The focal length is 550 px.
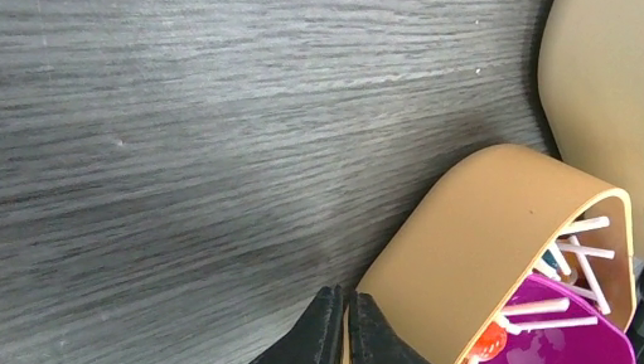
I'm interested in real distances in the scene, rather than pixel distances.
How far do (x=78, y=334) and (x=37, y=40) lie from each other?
0.058 metres

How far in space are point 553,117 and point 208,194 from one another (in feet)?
0.397

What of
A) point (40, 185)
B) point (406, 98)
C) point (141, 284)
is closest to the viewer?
point (40, 185)

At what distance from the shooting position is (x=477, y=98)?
0.163 meters

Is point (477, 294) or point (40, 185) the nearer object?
point (40, 185)

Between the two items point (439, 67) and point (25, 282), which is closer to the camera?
point (25, 282)

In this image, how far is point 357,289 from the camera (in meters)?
0.154

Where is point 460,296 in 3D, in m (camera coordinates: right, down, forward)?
(0.035, 0.029, 0.133)

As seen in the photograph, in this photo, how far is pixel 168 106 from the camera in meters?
0.100

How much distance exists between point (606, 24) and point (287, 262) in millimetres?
106

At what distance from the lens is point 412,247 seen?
0.148 m

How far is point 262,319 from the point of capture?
144 millimetres

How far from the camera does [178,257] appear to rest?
4.59 inches

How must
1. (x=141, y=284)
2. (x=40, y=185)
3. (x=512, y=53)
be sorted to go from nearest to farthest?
(x=40, y=185) → (x=141, y=284) → (x=512, y=53)

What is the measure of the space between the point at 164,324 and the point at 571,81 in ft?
0.427

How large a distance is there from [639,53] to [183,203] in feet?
0.392

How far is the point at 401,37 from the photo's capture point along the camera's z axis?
131 mm

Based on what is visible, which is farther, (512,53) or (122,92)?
(512,53)

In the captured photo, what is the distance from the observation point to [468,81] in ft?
0.513

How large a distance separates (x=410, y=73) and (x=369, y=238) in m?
0.049

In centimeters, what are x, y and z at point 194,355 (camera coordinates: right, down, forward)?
(-3.1, 4.3, 13.3)

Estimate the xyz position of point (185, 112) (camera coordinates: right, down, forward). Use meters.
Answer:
(-0.025, -0.013, 0.103)

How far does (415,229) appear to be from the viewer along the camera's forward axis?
15.1cm
